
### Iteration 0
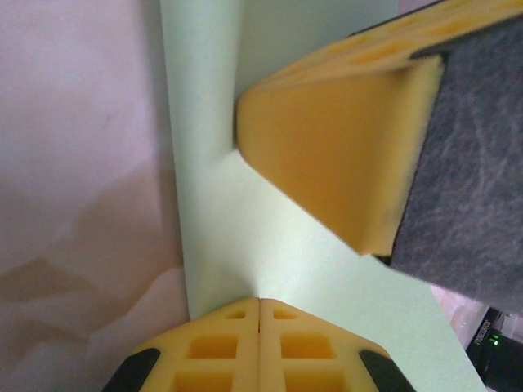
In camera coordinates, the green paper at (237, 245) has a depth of 83 millimeters.
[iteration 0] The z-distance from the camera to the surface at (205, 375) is 59 millimeters.
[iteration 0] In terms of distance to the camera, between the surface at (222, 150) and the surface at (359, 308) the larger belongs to the surface at (359, 308).

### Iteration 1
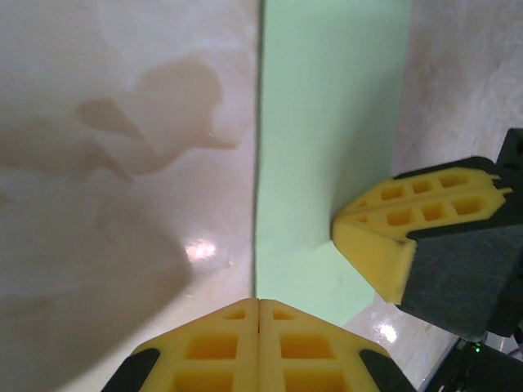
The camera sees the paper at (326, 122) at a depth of 130 millimeters.
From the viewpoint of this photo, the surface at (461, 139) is 241 millimeters away.

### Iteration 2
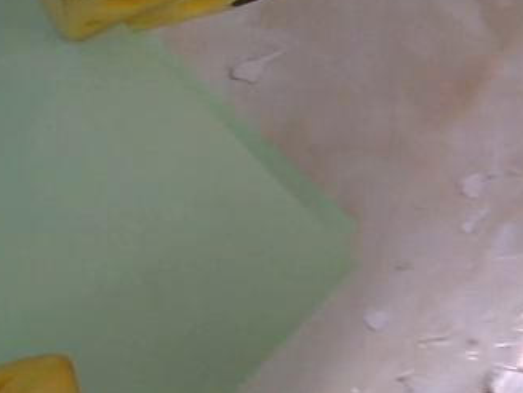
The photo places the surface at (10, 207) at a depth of 159 millimeters.
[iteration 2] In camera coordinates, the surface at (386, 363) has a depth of 172 millimeters.
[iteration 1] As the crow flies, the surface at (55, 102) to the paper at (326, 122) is 95 millimeters.
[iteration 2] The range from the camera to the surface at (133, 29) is 134 millimeters.
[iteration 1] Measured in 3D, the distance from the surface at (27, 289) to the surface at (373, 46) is 151 millimeters.
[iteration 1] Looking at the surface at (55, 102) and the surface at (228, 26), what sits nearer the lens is the surface at (55, 102).
